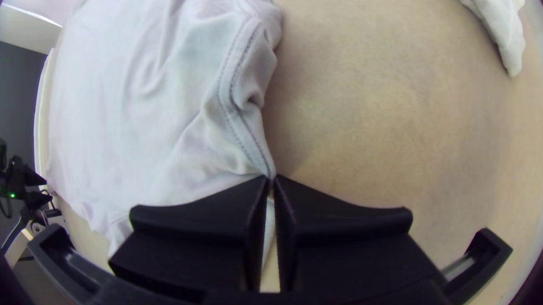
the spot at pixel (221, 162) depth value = 4.8 in
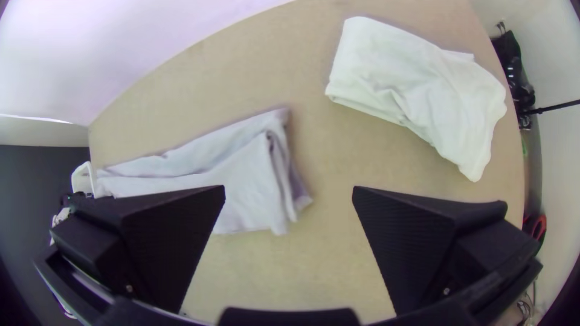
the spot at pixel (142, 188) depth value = 15.8 in
